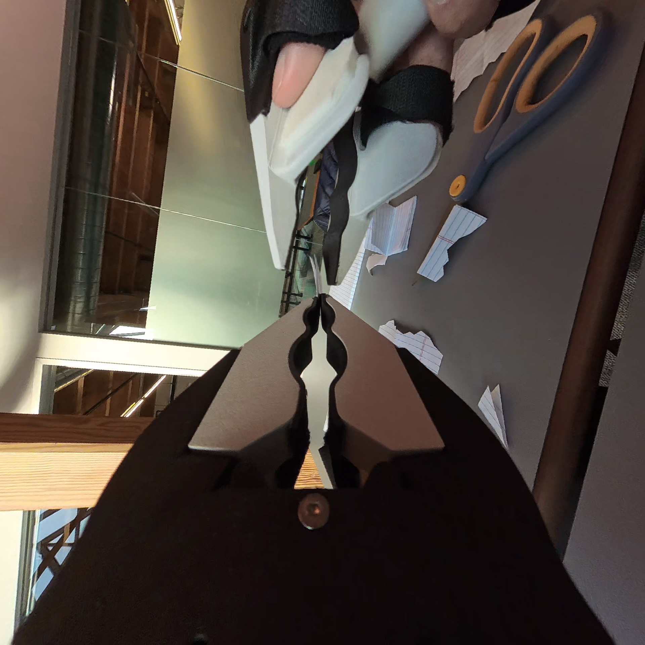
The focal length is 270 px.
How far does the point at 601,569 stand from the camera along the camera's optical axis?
0.125 metres

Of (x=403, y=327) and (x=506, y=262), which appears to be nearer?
(x=506, y=262)

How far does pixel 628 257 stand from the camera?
5.23 inches

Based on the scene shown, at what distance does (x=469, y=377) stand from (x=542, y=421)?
0.186 feet

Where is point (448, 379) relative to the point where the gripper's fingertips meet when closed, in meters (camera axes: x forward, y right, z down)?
(0.077, 0.108, 0.063)

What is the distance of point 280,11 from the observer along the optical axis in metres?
0.098

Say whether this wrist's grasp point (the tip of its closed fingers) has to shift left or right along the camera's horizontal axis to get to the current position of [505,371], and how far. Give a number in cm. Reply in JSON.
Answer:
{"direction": "right", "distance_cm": 12.4}

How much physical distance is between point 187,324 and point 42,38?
1.818 meters

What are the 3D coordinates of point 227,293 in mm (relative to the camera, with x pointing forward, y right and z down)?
(2048, -718, -222)

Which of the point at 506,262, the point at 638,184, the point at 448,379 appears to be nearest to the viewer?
the point at 638,184

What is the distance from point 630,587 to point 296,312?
0.607ft

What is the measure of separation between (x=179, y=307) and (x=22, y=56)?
1.627m

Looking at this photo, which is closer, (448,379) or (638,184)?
(638,184)

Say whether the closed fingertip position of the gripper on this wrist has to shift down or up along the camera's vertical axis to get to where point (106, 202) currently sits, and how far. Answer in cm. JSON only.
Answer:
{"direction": "up", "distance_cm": 105.0}

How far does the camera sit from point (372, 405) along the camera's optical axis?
75 mm

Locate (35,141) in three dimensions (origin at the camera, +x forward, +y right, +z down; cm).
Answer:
(161.2, -170.8, -108.0)

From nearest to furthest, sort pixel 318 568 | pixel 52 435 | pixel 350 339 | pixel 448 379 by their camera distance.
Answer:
pixel 318 568, pixel 350 339, pixel 448 379, pixel 52 435

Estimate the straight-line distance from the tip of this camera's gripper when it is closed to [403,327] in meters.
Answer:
0.178

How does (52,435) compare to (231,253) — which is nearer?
(52,435)

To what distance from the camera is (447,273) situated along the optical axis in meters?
0.249

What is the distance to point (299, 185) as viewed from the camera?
0.124 m

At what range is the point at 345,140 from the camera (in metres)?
0.146

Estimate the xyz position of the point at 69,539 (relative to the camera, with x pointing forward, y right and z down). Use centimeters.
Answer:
(352.2, -329.9, 282.7)

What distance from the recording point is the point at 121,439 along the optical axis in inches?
28.81

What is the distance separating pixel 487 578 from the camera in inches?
1.66

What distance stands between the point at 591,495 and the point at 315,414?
464 mm

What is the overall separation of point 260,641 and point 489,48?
0.380 metres
